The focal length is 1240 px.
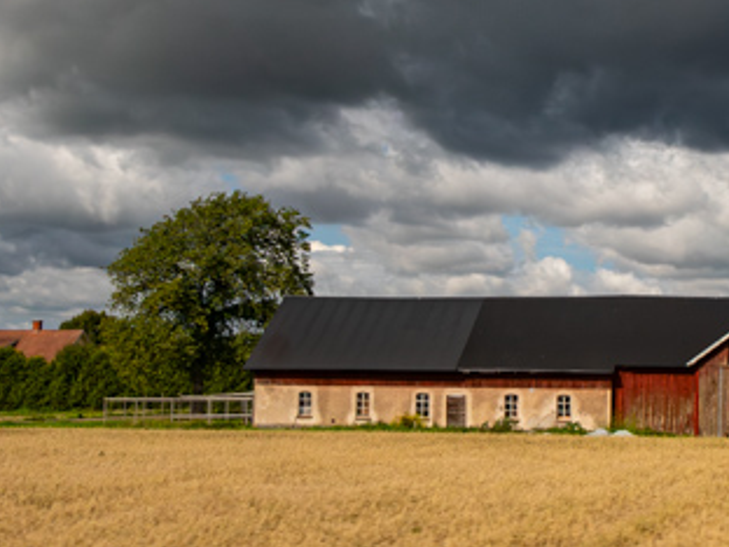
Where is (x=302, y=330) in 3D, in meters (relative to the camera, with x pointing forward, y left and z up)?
(65.31, 3.00, -2.97)

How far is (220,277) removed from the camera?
7481 centimetres

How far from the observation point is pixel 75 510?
26.7 meters

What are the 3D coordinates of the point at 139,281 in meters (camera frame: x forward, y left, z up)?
(74.46, 12.84, -0.45)

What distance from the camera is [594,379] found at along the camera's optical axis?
187 feet

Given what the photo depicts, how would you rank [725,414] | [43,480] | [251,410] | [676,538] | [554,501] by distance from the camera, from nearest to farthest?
1. [676,538]
2. [554,501]
3. [43,480]
4. [725,414]
5. [251,410]

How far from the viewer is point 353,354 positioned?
6286 centimetres

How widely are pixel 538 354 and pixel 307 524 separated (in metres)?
36.8

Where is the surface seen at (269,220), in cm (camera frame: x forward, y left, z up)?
(7667, 553, 319)

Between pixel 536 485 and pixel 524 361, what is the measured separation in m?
28.3

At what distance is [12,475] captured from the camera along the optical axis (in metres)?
34.7

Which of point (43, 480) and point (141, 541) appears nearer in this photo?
point (141, 541)

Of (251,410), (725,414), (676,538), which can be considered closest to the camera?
(676,538)

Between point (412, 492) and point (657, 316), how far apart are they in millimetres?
33759

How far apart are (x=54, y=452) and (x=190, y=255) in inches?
1236

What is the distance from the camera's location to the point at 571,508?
85.3 feet

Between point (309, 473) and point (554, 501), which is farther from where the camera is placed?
point (309, 473)

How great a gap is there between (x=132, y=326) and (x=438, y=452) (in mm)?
34288

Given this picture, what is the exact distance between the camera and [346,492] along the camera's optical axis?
29.9 meters

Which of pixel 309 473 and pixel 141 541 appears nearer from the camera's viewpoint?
pixel 141 541

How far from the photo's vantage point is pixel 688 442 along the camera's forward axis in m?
49.1

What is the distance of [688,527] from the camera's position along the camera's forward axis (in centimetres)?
2301

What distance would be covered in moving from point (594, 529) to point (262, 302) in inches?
2125
